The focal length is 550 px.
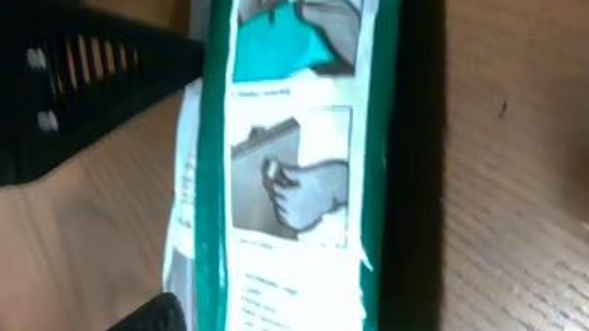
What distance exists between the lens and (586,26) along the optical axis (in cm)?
12.3

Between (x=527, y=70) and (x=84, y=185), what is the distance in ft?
0.979

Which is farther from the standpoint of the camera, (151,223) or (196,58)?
(151,223)

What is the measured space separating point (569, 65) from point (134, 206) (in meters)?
0.239

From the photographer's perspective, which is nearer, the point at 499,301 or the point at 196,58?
the point at 499,301

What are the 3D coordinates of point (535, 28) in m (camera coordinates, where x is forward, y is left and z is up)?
(0.133, -0.062, 0.036)

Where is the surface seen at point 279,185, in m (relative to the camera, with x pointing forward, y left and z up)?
(0.164, 0.004, -0.006)

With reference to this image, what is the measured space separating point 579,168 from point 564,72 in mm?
24

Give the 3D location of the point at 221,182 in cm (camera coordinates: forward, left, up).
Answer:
(18.6, 2.3, -0.5)

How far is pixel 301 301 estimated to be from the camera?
15.8 centimetres

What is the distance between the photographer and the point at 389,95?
0.146 metres

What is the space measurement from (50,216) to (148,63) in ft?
0.770

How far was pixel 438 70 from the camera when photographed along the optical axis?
15.7cm

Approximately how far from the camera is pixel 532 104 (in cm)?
13.3

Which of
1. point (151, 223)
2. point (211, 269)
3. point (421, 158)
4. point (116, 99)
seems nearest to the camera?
point (421, 158)

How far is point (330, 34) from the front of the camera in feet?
0.502

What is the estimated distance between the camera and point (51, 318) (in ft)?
1.293

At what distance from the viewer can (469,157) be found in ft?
0.485

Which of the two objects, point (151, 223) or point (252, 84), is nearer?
point (252, 84)

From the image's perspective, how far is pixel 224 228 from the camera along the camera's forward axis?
0.602 feet

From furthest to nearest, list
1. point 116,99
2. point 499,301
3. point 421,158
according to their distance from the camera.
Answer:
point 116,99
point 421,158
point 499,301

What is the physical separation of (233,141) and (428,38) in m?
0.070

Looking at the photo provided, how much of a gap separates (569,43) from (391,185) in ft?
0.225
